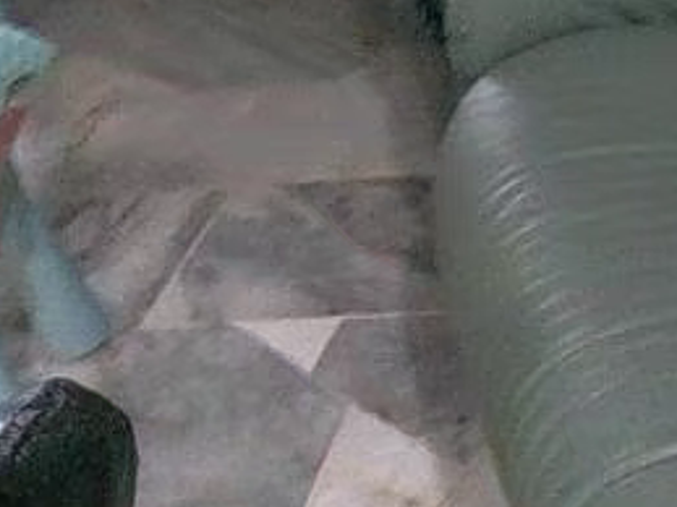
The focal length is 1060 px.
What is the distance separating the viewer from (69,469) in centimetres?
8.8

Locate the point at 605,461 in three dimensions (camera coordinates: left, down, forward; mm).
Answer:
(-135, 105, 530)

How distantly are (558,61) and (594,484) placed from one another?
15.78 inches

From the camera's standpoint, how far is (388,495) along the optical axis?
1118 millimetres

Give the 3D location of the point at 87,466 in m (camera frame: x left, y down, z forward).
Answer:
(0.021, 0.018, 0.092)

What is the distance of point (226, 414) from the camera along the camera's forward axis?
4.144 feet

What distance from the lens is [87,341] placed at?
4.554 ft

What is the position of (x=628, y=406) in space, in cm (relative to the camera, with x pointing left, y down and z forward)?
(-15.1, 7.9, 54.7)

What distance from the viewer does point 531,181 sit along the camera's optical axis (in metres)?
0.74

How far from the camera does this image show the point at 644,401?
546 millimetres

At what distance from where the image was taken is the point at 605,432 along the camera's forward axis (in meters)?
0.54

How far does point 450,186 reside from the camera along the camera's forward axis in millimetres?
838

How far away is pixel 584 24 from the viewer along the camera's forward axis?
2.784 feet
